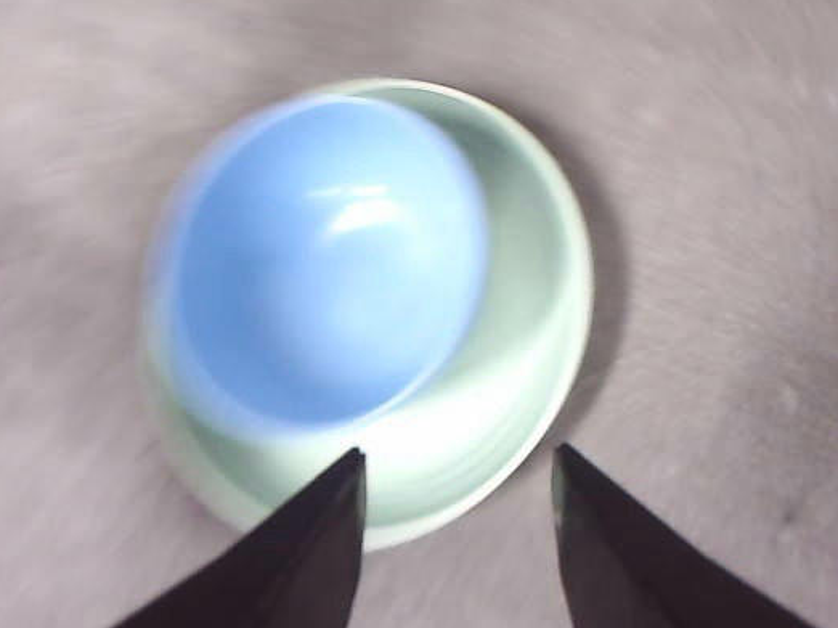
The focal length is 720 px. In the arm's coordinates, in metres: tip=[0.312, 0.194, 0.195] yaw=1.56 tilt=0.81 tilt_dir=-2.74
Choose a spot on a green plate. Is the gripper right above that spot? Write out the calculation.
Green plate: pixel (538, 275)
Going straight down, the gripper lands at: (626, 523)
Gap right in the picture ≈ -0.025 m
Gap up in the picture ≈ 0.095 m
Picture right, in the arm's axes = (cos(yaw), sin(yaw)) = (cos(1.56), sin(1.56)) = (0.011, 1.000)
Picture up, in the arm's axes = (-sin(yaw), cos(yaw)) = (-1.000, 0.011)
Move = gap right × picture right + gap up × picture up = -0.025 × (0.011, 1.000) + 0.095 × (-1.000, 0.011) = (-0.095, -0.024) m
Target = tip + move = (0.312, 0.194) + (-0.095, -0.024) = (0.217, 0.170) m
Length of the move = √((-0.095)² + (-0.024)²) = 0.098 m
Lined up (within 0.02 m)? 0.098 ≥ 0.02, so no
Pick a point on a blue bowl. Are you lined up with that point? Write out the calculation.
Blue bowl: pixel (323, 257)
Going straight down, the gripper lands at: (626, 523)
Gap right in the picture ≈ -0.120 m
Gap up in the picture ≈ 0.113 m
Picture right, in the arm's axes = (cos(yaw), sin(yaw)) = (cos(1.56), sin(1.56)) = (0.011, 1.000)
Picture up, in the arm's axes = (-sin(yaw), cos(yaw)) = (-1.000, 0.011)
Move = gap right × picture right + gap up × picture up = -0.120 × (0.011, 1.000) + 0.113 × (-1.000, 0.011) = (-0.114, -0.119) m
Target = tip + move = (0.312, 0.194) + (-0.114, -0.119) = (0.198, 0.075) m
Length of the move = √((-0.114)² + (-0.119)²) = 0.165 m
Lined up (within 0.02 m)? 0.165 ≥ 0.02, so no
